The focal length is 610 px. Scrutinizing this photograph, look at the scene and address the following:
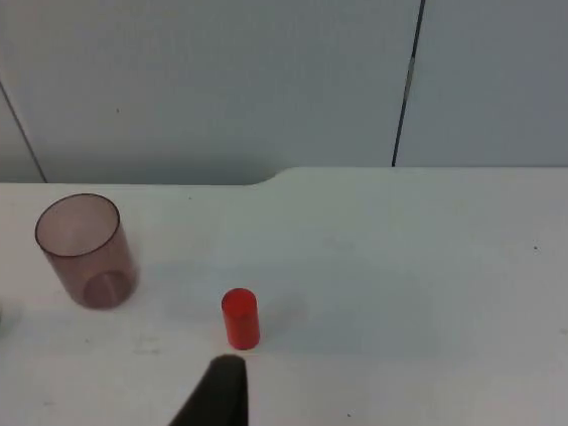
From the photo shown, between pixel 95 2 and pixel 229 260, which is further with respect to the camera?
pixel 229 260

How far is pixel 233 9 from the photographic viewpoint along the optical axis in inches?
21.59

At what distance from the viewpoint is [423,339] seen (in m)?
0.550

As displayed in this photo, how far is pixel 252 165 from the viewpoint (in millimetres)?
702

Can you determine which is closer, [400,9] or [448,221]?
[400,9]

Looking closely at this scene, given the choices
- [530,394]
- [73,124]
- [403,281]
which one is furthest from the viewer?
[73,124]

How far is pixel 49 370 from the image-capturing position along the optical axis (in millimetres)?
533

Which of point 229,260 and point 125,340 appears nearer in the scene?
point 125,340

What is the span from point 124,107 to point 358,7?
25.8cm

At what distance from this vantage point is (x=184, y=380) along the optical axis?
52.6 cm

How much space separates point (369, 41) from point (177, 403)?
36.3cm

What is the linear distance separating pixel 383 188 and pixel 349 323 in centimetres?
17.9

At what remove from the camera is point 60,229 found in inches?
21.17

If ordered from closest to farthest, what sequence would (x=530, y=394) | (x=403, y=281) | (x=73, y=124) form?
1. (x=530, y=394)
2. (x=403, y=281)
3. (x=73, y=124)

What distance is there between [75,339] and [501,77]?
468 millimetres

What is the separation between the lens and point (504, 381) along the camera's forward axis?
0.522m

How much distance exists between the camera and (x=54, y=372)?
1.744ft

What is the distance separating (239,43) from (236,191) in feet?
0.551

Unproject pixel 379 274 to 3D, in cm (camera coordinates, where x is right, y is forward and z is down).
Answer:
(9.3, 59.9, 6.0)

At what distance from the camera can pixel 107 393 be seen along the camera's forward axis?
0.518m

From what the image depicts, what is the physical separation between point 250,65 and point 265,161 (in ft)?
0.435

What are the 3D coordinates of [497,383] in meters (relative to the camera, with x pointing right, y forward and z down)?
(0.180, 0.522, 0.144)

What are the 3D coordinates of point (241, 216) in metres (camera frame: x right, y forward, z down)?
(-0.046, 0.652, 0.003)
